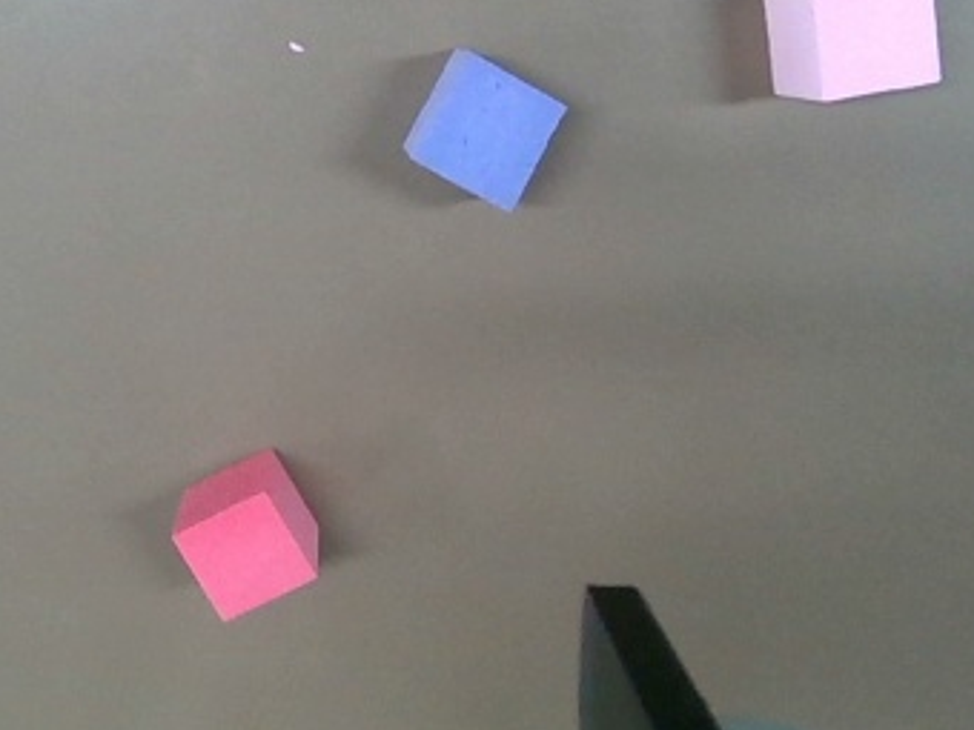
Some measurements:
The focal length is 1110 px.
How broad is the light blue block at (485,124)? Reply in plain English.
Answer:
Close to 6.2 cm.
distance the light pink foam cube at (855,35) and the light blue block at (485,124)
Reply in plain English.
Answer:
They're about 19.0 cm apart.
